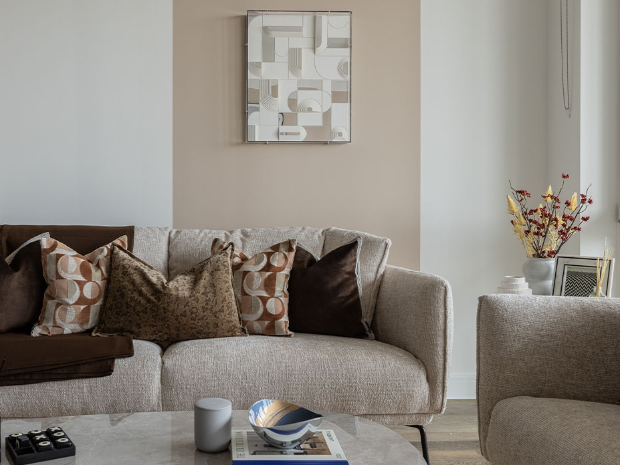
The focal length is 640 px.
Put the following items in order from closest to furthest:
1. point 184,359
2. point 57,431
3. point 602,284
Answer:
point 57,431, point 184,359, point 602,284

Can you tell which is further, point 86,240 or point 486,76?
point 486,76

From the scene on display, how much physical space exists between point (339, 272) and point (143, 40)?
161cm

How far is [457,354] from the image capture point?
3430 mm

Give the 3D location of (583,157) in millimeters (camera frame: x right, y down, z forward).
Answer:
(1349, -371, 3193)

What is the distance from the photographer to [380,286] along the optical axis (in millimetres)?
2772

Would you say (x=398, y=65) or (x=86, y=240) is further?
(x=398, y=65)

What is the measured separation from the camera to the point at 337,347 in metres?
2.36

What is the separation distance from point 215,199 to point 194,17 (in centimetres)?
94

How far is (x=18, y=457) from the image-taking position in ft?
4.35

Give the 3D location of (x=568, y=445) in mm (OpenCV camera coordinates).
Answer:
(579, 480, 1443)

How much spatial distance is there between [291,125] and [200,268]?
103 centimetres

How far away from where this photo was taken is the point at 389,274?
108 inches

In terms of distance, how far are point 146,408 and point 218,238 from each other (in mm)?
934

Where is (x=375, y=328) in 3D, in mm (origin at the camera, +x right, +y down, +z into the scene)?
(283, 415, 2756)

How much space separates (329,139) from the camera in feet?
10.8

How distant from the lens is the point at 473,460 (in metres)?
2.51

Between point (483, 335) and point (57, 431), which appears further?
point (483, 335)

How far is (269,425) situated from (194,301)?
1.14 m

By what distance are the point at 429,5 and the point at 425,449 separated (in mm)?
2267

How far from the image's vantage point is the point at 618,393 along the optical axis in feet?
5.95

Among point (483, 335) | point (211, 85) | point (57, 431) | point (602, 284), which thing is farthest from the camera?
point (211, 85)

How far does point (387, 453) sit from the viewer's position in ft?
4.76
